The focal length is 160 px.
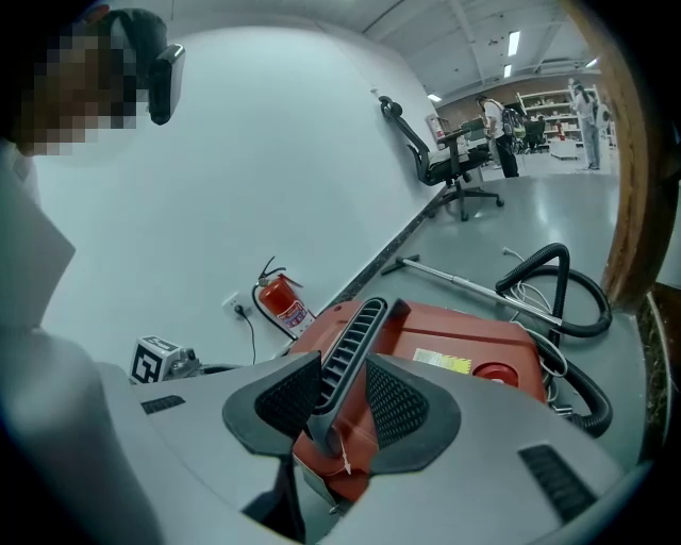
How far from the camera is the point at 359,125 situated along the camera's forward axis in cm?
89.1

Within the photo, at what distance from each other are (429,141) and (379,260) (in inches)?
72.41

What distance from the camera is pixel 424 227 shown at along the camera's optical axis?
1.275m

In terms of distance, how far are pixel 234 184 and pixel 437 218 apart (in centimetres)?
150.0

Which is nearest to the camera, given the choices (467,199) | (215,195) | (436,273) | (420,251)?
(215,195)

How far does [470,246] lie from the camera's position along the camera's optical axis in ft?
2.598

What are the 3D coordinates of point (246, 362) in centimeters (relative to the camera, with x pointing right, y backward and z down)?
(-44.4, -61.2, 41.0)

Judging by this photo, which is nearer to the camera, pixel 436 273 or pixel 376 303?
pixel 376 303

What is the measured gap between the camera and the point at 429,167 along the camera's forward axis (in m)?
0.998

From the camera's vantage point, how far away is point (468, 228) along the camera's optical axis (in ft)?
3.057

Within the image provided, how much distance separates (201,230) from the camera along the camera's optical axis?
19.50 inches

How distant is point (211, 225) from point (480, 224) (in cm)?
153.6

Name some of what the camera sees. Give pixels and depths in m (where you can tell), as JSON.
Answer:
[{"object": "black ribbed handle", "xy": [355, 325], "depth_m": 0.124}, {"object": "black hose", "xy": [575, 278]}]

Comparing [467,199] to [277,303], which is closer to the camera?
[277,303]

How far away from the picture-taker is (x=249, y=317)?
0.625 m

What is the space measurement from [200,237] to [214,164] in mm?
315

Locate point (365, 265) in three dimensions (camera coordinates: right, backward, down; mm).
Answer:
(139, -999, -46)

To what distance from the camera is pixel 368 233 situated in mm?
1004
